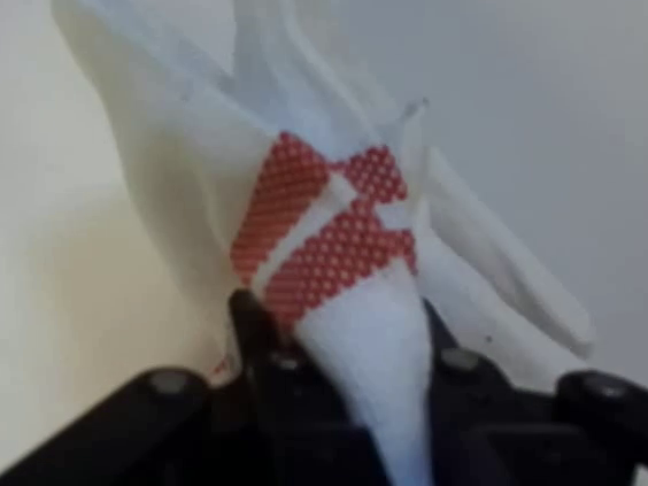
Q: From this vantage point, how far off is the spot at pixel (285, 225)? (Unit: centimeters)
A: 14.4
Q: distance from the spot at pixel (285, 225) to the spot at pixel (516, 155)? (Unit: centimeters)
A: 10.7
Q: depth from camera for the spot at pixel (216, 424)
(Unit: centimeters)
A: 12.0
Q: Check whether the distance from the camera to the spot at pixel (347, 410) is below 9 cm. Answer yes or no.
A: no
